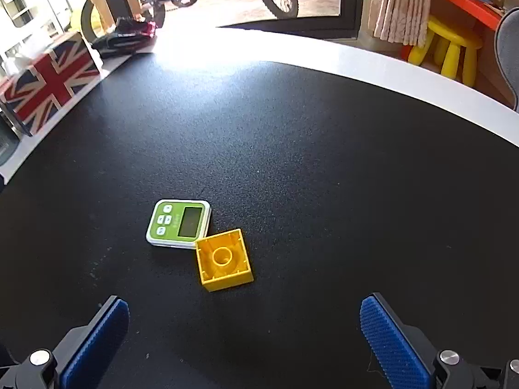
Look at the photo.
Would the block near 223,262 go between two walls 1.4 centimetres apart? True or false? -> false
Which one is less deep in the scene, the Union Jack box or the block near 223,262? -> block
